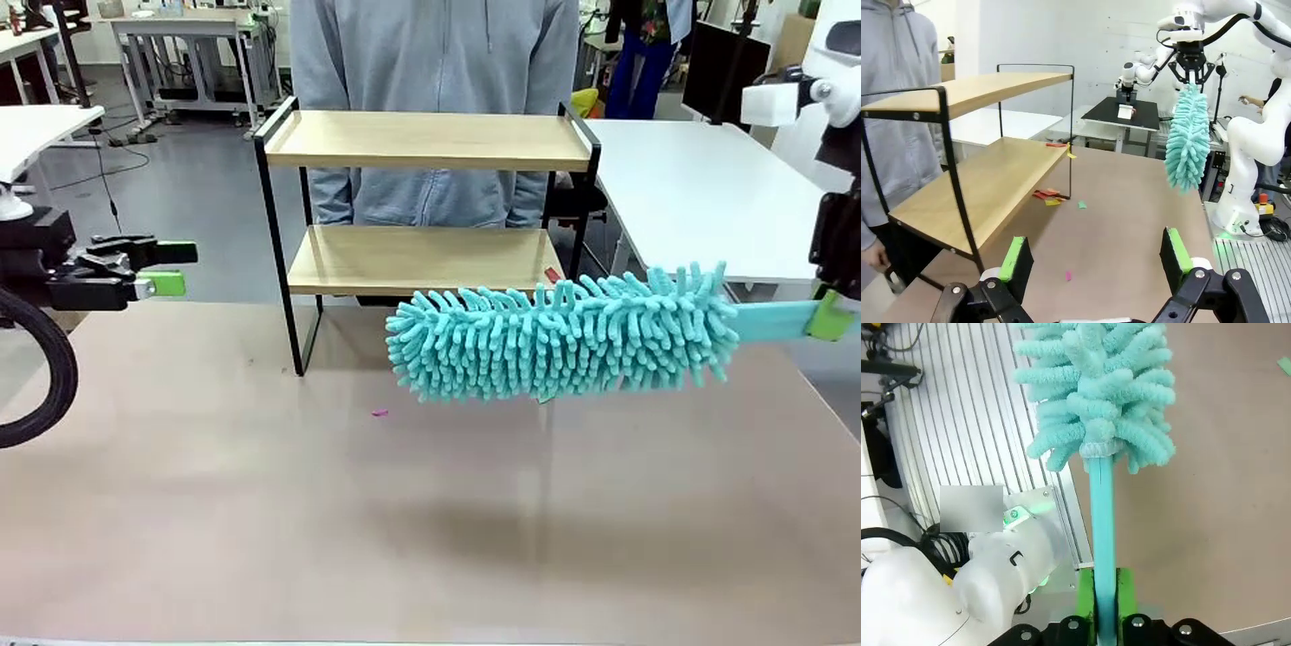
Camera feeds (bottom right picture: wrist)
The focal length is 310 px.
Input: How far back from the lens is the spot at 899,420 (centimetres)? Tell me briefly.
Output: The spot at 899,420 sits 70.9 centimetres from the camera.
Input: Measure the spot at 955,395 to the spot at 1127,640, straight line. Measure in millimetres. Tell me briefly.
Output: As the crow flies, the spot at 955,395 to the spot at 1127,640 is 682 millimetres.
